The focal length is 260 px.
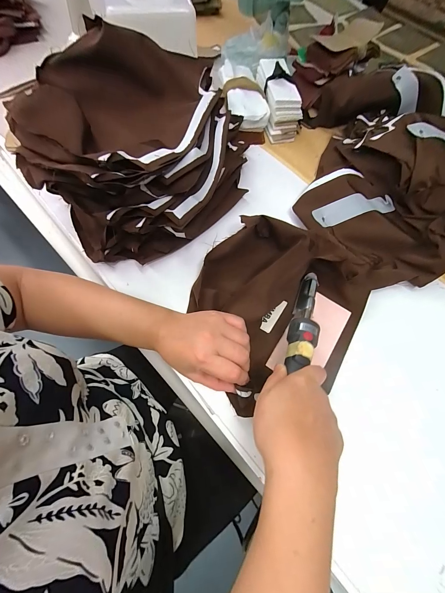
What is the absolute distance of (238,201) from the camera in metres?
0.475

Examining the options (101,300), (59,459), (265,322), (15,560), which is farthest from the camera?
(265,322)

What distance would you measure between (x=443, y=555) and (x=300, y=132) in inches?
27.88

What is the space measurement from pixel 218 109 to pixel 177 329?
38.8cm

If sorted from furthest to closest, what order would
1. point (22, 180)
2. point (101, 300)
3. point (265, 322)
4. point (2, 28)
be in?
point (2, 28) > point (22, 180) > point (265, 322) > point (101, 300)

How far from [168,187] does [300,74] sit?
41.5 cm

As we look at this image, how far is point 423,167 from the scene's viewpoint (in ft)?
1.302

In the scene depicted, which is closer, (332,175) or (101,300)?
(101,300)

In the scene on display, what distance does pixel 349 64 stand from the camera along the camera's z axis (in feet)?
1.728

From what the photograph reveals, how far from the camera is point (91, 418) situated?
0.287 m

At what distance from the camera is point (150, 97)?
440 mm

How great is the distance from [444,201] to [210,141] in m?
0.386

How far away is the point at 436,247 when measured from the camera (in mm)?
398

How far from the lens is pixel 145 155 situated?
346mm

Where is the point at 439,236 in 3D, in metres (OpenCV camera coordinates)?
(0.328, -0.091, 0.394)

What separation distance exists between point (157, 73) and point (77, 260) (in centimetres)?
34.1

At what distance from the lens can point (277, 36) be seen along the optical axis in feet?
2.004

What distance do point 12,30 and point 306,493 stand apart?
108.3 cm

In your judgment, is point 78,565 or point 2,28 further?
point 2,28

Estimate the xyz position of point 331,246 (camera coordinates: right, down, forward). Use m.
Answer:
(0.160, -0.074, 0.382)

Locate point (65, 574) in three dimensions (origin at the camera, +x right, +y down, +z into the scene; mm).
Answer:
(-97, 171, 160)

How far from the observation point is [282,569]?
0.166 metres

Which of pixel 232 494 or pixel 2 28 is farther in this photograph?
pixel 2 28
